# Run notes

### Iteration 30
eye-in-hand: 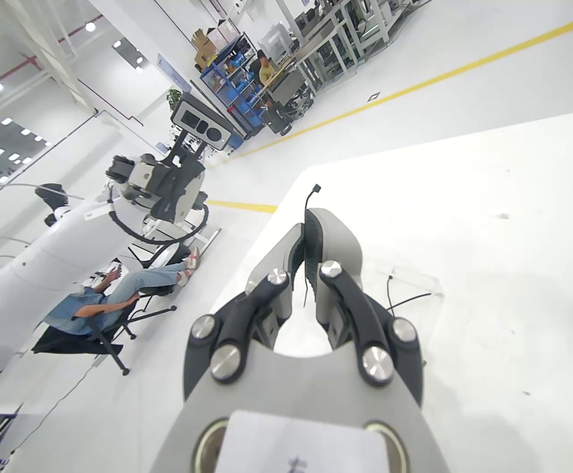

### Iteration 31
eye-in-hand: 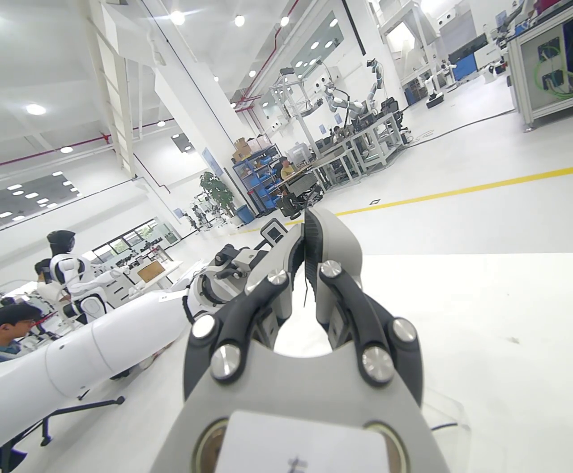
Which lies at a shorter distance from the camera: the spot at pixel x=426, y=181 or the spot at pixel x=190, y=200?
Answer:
The spot at pixel x=426, y=181.
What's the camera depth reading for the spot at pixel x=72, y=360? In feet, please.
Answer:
0.8 ft.
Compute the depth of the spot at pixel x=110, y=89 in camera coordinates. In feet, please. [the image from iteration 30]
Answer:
16.4 ft.
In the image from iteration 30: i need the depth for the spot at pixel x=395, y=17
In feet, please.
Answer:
9.2 ft.
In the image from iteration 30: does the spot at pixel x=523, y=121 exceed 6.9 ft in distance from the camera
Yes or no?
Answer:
No.
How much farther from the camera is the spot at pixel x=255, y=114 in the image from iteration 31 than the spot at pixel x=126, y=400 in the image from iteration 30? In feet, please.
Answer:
16.6 ft.
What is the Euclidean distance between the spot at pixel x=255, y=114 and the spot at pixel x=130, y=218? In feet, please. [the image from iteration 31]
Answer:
16.7 ft.
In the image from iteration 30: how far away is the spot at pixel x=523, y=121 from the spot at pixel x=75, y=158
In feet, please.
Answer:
26.2 ft.
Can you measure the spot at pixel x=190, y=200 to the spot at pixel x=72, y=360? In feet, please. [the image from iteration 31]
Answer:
23.9 ft.
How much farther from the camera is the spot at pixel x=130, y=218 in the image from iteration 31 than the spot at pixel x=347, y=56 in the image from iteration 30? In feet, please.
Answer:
9.5 ft.
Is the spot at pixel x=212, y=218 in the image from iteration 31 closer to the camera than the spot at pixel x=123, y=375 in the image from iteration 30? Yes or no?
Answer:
No.
